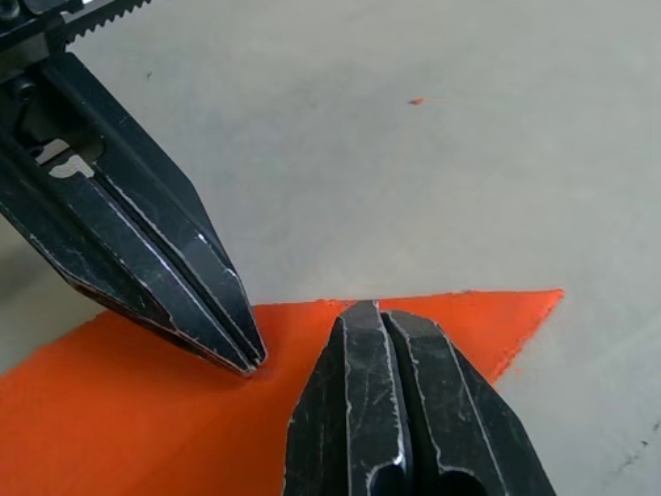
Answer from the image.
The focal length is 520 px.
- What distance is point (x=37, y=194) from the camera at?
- around 10.3 cm
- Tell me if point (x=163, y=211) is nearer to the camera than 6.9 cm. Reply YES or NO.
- NO
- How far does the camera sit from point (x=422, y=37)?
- around 18.1 cm
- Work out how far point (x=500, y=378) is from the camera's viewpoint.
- around 10.7 cm
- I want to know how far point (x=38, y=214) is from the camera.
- around 10.2 cm
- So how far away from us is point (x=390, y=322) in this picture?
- around 8.8 cm
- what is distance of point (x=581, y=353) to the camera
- around 10.8 cm
